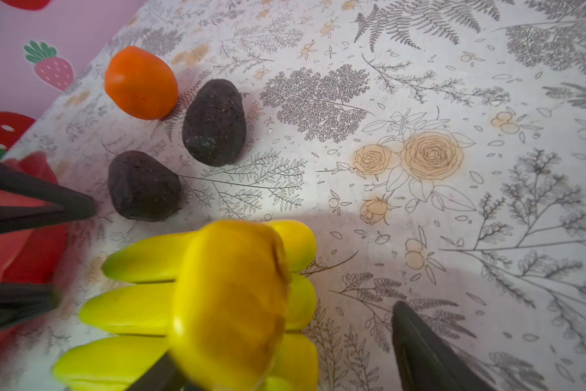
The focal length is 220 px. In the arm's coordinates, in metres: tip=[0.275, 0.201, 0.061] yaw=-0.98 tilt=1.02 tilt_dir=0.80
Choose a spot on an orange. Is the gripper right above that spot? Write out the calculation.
Orange: at (140, 79)
Where the gripper would land: (331, 317)
Offset right in the picture ≈ -0.200 m
Offset up in the picture ≈ 0.227 m
Picture right, in the arm's axes = (cos(yaw), sin(yaw)) = (cos(-0.98), sin(-0.98)) = (0.557, -0.830)
Picture up, in the arm's axes = (-sin(yaw), cos(yaw)) = (0.830, 0.557)
Move = offset right × picture right + offset up × picture up = -0.200 × (0.557, -0.830) + 0.227 × (0.830, 0.557) = (0.077, 0.292) m
New position = tip + move = (0.275, 0.201) + (0.077, 0.292) = (0.352, 0.493) m
Distance to move = √(0.077² + 0.292²) = 0.302 m
Lined up (within 0.02 m)? 0.302 ≥ 0.02, so no
